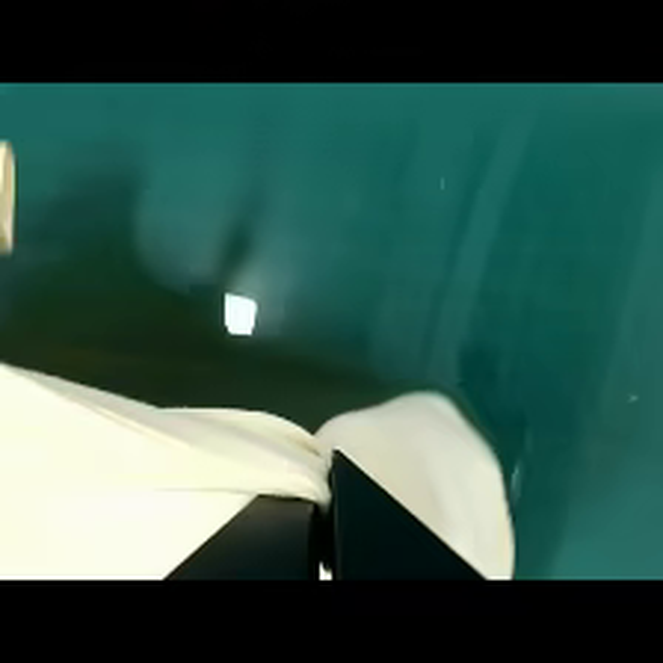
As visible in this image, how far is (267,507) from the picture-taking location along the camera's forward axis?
13.1 cm

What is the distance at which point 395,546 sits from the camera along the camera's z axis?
113 mm

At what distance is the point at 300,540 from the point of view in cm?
11.8

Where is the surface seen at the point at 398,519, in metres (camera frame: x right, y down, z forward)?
(0.020, 0.028, 0.124)

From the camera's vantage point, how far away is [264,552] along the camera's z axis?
11.2 centimetres

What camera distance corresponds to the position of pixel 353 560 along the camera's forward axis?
10.9 cm

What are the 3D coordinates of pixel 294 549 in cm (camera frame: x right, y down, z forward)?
(0.1, 3.0, 11.4)

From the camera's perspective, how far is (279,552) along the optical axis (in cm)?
11.2

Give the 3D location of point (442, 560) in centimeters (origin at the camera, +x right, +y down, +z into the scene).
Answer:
(2.5, 3.1, 10.8)

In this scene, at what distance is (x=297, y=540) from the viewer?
0.386ft

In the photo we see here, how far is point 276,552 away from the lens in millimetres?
112

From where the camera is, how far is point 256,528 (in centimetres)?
12.1
